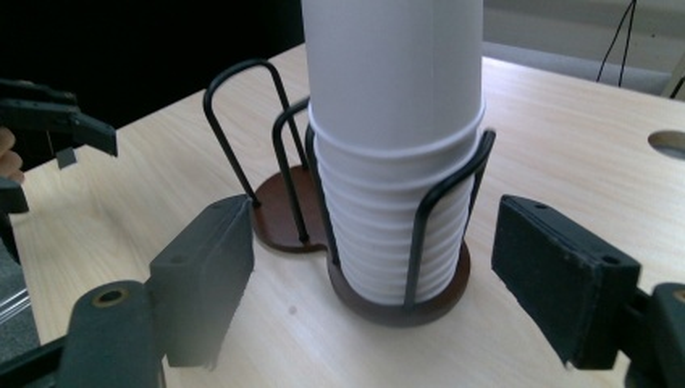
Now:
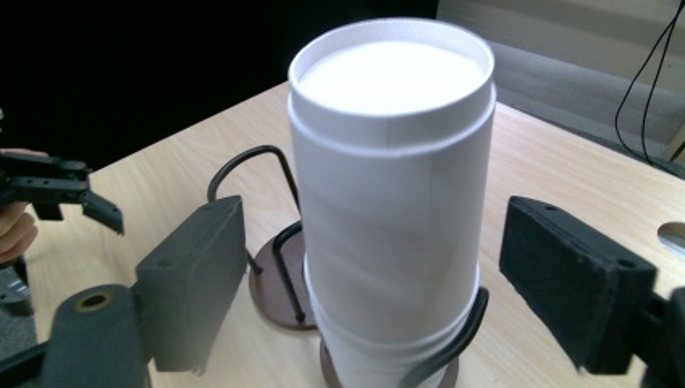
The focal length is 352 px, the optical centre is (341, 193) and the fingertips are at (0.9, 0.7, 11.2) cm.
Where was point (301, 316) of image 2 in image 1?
[305, 236]
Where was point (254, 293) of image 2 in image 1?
[254, 224]
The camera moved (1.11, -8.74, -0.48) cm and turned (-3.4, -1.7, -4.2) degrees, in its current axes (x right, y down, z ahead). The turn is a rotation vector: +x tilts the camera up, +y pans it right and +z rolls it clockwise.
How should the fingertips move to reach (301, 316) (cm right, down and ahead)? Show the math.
Match in image 1: (305, 236)
Lens distortion: small
With the camera's turn undone = (305, 236) rotated by (3.4, 1.7, 4.2) degrees = (313, 213)
Disparity in y = 213 - 316 = -103 px
Pixels from centre = 213 - 193 = 20 px
Depth = (focal length * move down - pixels from centre * move ahead) / disparity = (352 * (-8.74) - 20 * (-0.48)) / (-103) = (-3076.48 - (-9.6)) / (-103) = -3066.88 / (-103) = 29.8 cm
Right of the camera = (x - centre x) * depth / focal length = (301 - 341) * 29.8 / 352 = -3.4 cm
Down from the camera = (y - centre y) * depth / focal length = (316 - 193) * 29.8 / 352 = 10.4 cm
Offset = (right, down, depth) - fingertips = (-3.4, 10.4, 29.8) - (0.9, 0.7, 11.2) = (-4.3, 9.7, 18.6) cm
Between the fingers? no
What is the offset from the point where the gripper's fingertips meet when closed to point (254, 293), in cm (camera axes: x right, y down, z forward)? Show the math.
Match in image 1: (254, 224)
Lens distortion: small
With the camera's turn undone = (254, 224) rotated by (3.4, 1.7, 4.2) degrees = (264, 197)
Disparity in y = 197 - 293 = -96 px
Pixels from centre = 197 - 193 = 4 px
Depth = (focal length * move down - pixels from centre * move ahead) / disparity = (352 * (-8.74) - 4 * (-0.48)) / (-96) = (-3076.48 - (-1.92)) / (-96) = -3074.56 / (-96) = 32.0 cm
Right of the camera = (x - centre x) * depth / focal length = (254 - 341) * 32.0 / 352 = -7.9 cm
Down from the camera = (y - centre y) * depth / focal length = (293 - 193) * 32.0 / 352 = 9.1 cm
Offset = (right, down, depth) - fingertips = (-7.9, 9.1, 32.0) - (0.9, 0.7, 11.2) = (-8.8, 8.4, 20.8) cm
Between the fingers? no
